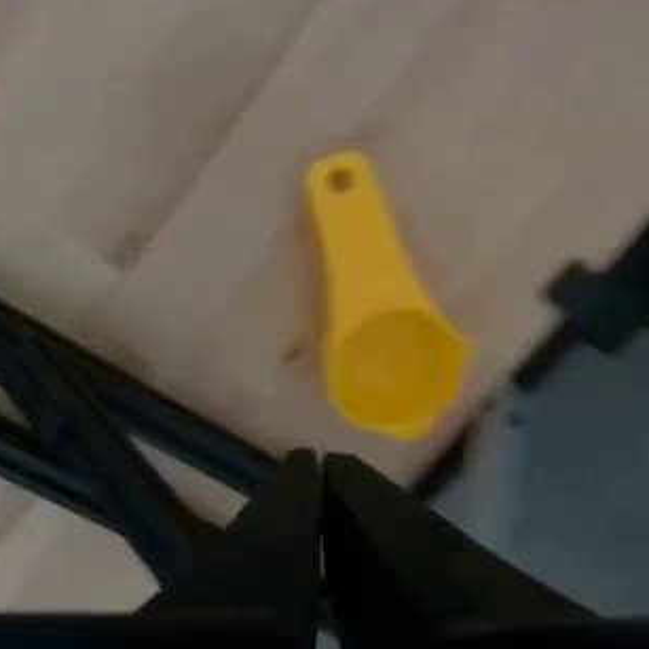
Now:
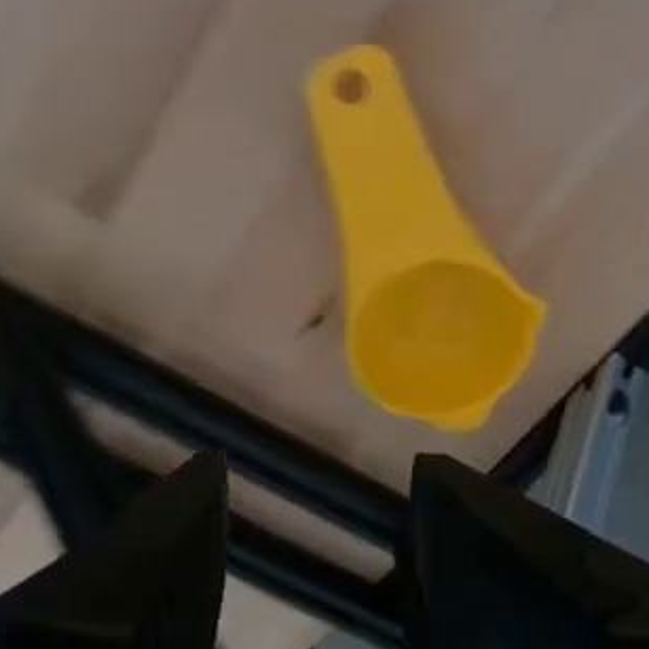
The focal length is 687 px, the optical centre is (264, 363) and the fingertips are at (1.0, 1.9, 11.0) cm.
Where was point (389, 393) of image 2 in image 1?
[357, 410]
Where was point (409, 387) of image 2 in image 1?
[372, 406]
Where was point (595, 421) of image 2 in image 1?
[498, 433]
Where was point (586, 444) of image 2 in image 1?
[491, 451]
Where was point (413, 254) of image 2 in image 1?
[380, 304]
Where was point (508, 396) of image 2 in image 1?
[444, 412]
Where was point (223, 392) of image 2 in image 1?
[208, 413]
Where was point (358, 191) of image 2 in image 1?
[344, 256]
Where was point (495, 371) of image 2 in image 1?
[435, 392]
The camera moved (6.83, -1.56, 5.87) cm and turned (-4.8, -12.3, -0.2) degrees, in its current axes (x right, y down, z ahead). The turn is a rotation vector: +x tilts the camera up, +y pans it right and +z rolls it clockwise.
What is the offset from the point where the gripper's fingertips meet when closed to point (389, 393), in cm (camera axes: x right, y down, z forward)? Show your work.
Match in image 1: (357, 410)
Lens distortion: small
With the camera's turn undone = (357, 410) rotated by (4.8, 12.3, 0.2) degrees = (514, 354)
Parallax in x = 514 − 389 = 125 px
Pixels from centre = 514 − 264 = 250 px
Depth = (focal length × move right − pixels from centre × move ahead) ÷ parallax = (687 × 6.83 − 250 × 5.87) ÷ 125 = (4692.21 − 1467.5) ÷ 125 = 3224.71 ÷ 125 = 25.8 cm
Right of the camera = (x − centre x) × depth ÷ focal length = (389 − 264) × 25.8 ÷ 687 = 4.7 cm
Down from the camera = (y − centre y) × depth ÷ focal length = (393 − 363) × 25.8 ÷ 687 = 1.1 cm
From the fingertips = (right, down, depth) − fingertips = (4.7, 1.1, 25.8) − (1.0, 1.9, 11.0) = (3.7, -0.8, 14.8) cm
If I closed now, would that point be between the fingertips? no
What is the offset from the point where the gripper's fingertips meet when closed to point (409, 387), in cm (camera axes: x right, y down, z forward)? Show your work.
Match in image 1: (372, 406)
Lens distortion: small
With the camera's turn undone = (372, 406) rotated by (4.8, 12.3, 0.2) degrees = (531, 350)
Parallax in x = 531 − 409 = 122 px
Pixels from centre = 531 − 264 = 267 px
Depth = (focal length × move right − pixels from centre × move ahead) ÷ parallax = (687 × 6.83 − 267 × 5.87) ÷ 122 = (4692.21 − 1567.29) ÷ 122 = 3124.92 ÷ 122 = 25.6 cm
Right of the camera = (x − centre x) × depth ÷ focal length = (409 − 264) × 25.6 ÷ 687 = 5.4 cm
Down from the camera = (y − centre y) × depth ÷ focal length = (387 − 363) × 25.6 ÷ 687 = 0.9 cm
From the fingertips = (right, down, depth) − fingertips = (5.4, 0.9, 25.6) − (1.0, 1.9, 11.0) = (4.4, -1.0, 14.6) cm
If I closed now, would that point be between the fingertips? no
